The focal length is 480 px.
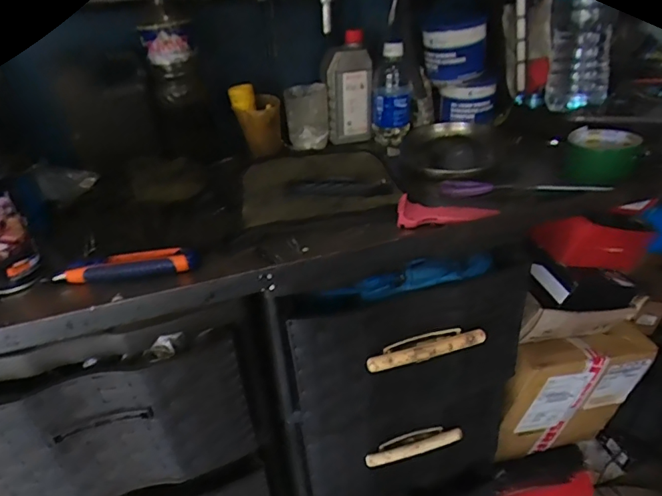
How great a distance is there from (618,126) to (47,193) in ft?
2.587

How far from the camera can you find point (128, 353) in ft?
1.611

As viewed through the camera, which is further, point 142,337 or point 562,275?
point 562,275

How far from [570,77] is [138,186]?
692 mm

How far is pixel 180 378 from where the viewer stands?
0.500 m

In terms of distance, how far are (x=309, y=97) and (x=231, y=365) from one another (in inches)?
17.37

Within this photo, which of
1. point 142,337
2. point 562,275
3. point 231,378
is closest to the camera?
point 142,337

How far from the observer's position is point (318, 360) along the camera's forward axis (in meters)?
0.535

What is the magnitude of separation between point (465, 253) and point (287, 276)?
0.215m

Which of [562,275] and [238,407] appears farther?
[562,275]

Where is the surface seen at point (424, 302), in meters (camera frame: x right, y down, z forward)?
(0.105, 0.061, 0.541)

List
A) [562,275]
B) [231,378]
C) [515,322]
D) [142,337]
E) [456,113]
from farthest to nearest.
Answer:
[456,113] → [562,275] → [515,322] → [231,378] → [142,337]

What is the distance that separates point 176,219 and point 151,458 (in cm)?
28.4

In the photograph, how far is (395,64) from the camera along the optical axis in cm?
76.1

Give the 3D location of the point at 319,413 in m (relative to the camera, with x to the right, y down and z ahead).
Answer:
(-0.014, 0.199, 0.579)

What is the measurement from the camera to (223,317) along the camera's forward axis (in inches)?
19.89

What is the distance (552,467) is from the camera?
38.82 inches

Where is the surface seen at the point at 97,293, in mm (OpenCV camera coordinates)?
(-256, 50, 529)

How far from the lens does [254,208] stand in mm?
621

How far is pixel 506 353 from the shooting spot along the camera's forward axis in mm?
612

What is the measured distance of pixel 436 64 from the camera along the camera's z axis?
0.792 m

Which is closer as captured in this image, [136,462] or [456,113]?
[136,462]

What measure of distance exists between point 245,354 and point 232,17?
1.645ft
